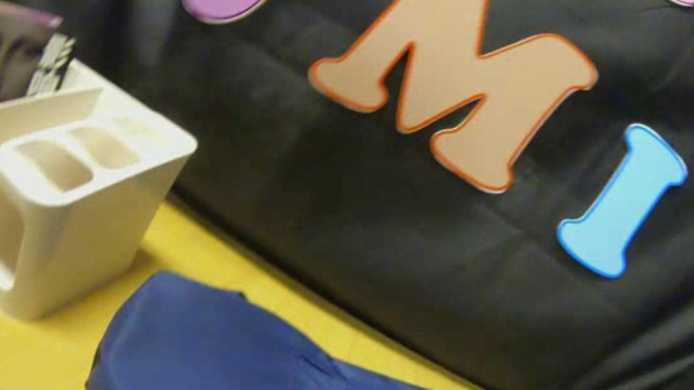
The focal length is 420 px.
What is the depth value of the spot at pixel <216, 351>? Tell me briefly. Estimated at 28.3 cm.
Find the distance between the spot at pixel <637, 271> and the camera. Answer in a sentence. It's about 57.1 cm away.
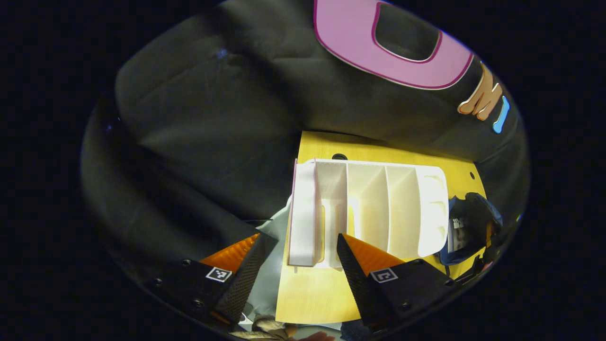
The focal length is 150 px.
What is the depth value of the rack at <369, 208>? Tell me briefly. Estimated at 34.0 cm.
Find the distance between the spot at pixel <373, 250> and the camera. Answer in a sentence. It's about 9.9 cm away.
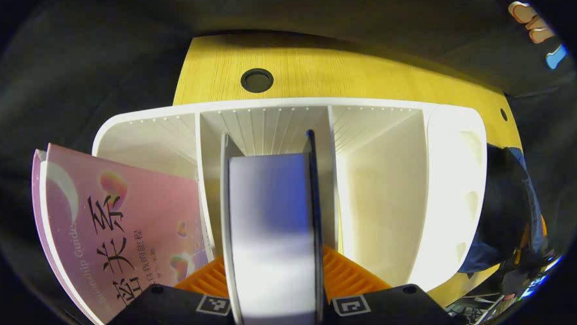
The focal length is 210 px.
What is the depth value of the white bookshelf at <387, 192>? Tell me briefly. Estimated at 20.7 cm.
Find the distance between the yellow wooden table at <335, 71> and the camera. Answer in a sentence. It's about 35.0 cm away.
